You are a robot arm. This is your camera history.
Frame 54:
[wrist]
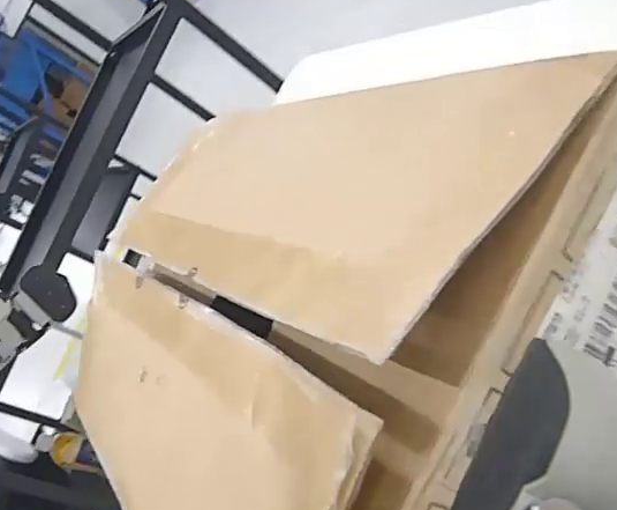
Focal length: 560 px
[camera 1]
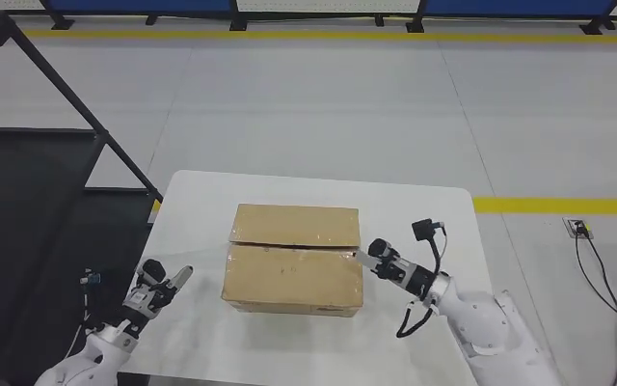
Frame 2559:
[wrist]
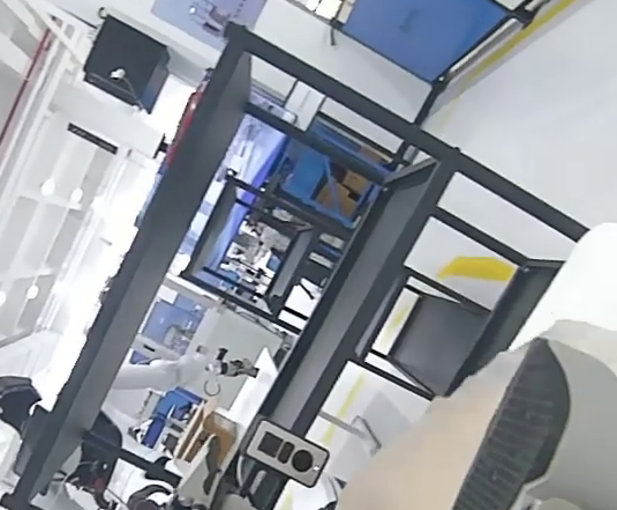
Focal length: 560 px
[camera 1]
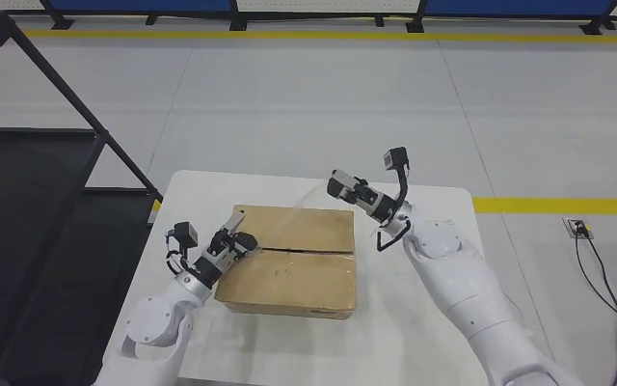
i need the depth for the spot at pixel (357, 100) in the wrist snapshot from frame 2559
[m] 0.734 metres
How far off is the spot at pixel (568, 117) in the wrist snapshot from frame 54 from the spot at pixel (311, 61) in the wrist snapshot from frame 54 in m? 0.622 metres
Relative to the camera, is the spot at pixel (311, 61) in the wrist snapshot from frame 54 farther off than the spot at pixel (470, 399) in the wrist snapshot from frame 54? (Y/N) Y
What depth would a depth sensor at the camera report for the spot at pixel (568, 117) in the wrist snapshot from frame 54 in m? 0.176 metres
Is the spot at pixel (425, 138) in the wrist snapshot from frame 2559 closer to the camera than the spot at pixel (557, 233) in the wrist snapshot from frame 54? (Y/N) N
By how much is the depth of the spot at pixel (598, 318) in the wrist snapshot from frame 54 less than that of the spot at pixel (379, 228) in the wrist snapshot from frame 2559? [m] 0.816 metres
